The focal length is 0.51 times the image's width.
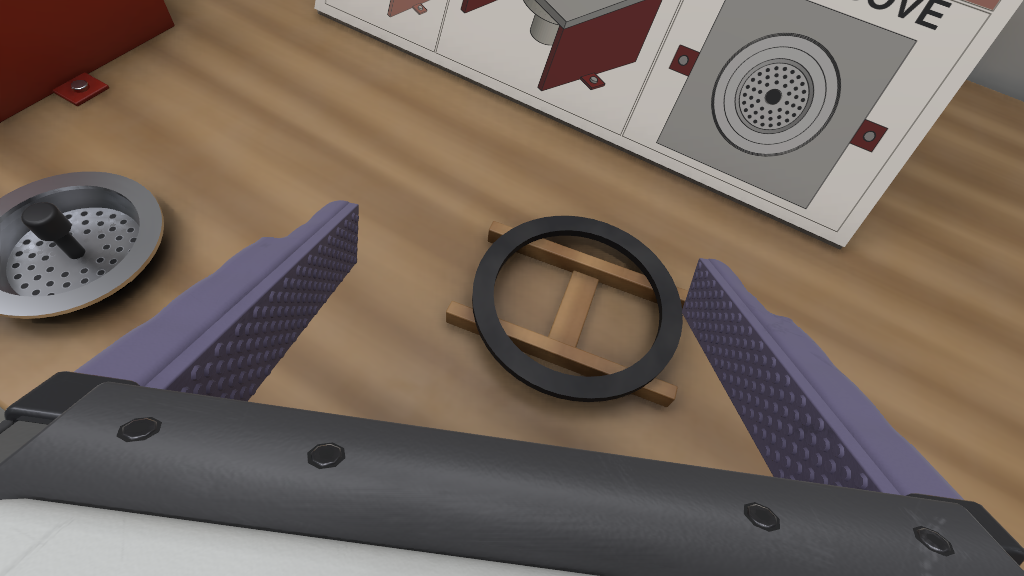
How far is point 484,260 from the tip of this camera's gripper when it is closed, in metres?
0.089

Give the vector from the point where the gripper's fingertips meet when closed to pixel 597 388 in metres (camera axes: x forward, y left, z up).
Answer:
(0.052, -0.036, -0.059)

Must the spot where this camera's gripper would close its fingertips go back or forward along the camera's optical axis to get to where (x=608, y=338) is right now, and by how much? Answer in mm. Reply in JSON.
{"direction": "forward", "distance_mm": 88}

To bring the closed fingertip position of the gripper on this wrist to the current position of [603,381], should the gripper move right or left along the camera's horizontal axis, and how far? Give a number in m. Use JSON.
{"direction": "right", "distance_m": 0.039}

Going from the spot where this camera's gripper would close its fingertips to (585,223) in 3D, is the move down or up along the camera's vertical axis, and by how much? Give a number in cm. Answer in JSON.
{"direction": "up", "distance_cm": 2.7}

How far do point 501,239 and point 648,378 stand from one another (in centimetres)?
10.9

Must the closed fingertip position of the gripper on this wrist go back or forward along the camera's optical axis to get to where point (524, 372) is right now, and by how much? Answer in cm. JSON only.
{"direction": "forward", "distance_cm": 5.3}

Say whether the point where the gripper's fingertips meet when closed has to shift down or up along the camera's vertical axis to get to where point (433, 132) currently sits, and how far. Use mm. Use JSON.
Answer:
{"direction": "up", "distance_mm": 95}

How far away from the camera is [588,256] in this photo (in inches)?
12.18

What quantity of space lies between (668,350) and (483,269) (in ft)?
0.345

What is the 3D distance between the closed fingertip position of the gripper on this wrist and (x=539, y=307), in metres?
0.097

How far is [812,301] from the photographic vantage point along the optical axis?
32.4 cm

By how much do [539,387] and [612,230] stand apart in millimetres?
109

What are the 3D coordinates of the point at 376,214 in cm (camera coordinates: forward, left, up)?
(32.5, 8.2, 4.4)

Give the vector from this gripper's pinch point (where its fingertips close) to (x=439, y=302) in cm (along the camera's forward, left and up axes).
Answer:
(8.9, 4.5, -1.9)

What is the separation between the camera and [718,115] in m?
0.344

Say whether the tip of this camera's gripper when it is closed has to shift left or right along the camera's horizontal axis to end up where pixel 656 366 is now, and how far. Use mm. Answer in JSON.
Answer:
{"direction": "right", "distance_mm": 67}

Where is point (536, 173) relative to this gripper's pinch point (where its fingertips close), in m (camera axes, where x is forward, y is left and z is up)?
(0.149, -0.011, 0.065)

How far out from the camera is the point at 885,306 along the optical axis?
0.328 m

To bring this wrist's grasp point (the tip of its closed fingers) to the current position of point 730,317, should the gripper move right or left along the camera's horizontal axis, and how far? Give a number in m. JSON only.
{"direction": "right", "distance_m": 0.063}
